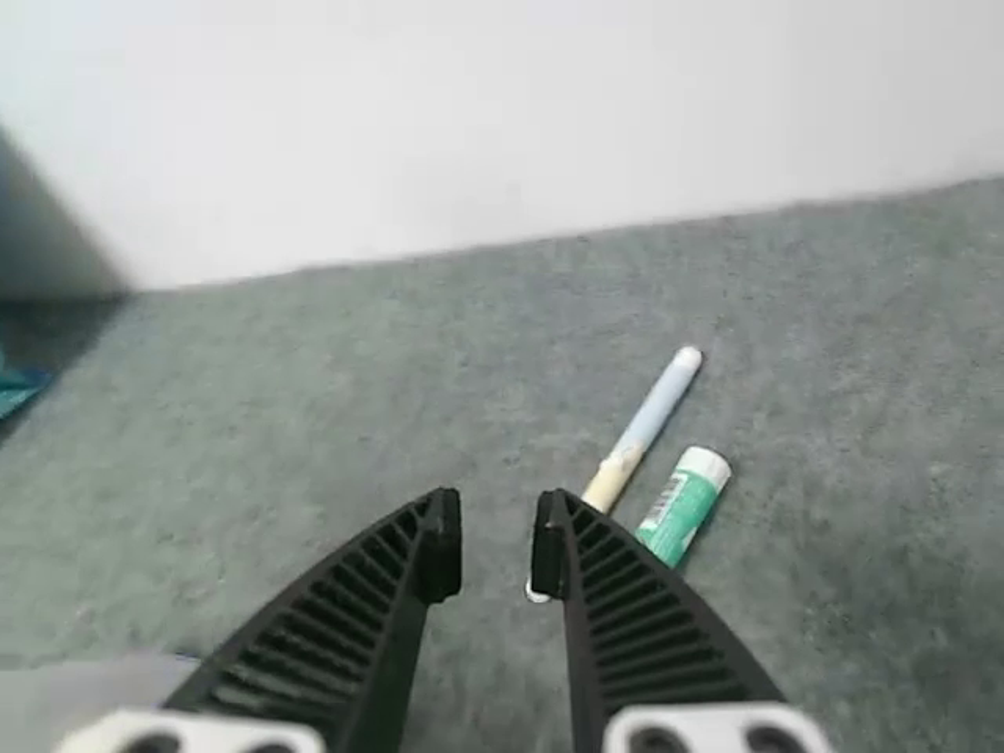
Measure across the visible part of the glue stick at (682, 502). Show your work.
Actual size ≈ 1.9 cm
Endpoints: (662, 490), (705, 517)
Apparent size = √((705 - 662)² + (517 - 490)²) = 51 px
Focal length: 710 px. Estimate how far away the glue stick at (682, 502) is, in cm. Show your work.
Distance from the camera = focal length · actual size / apparent size = 710 · 1.9 / 51 = 26.5 cm
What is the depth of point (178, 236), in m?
0.52
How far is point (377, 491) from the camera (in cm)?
35.6
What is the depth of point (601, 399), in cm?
35.5
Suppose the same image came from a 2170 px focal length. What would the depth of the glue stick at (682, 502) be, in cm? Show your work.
Distance from the camera = focal length · actual size / apparent size = 2170 · 1.9 / 51 = 80.8 cm
